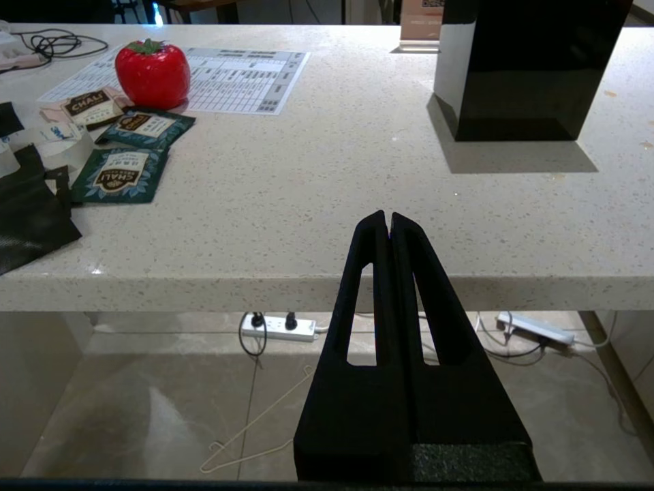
Pick the nearer of point 233,326 and point 150,466. From the camera's viewpoint, the closer of point 233,326 and point 150,466 is point 150,466.
Pick the nearer of point 232,179 and point 330,273. From the camera's viewpoint, the closer of point 232,179 and point 330,273 is point 330,273.
Pick the nearer of point 73,337 and point 460,20. From the camera's viewpoint, the closer of point 73,337 and point 460,20 is point 460,20.
distance from camera to point 142,247? From the lens, point 142,247 is about 349 millimetres away.
What distance separates point 150,466 from point 233,326? Point 150,466 and point 233,326 sit about 433 millimetres from each other.
In three-dimensional space, how far apart are point 232,179 and point 460,20? The straight-line distance between point 232,179 and point 460,20 is 264 millimetres.
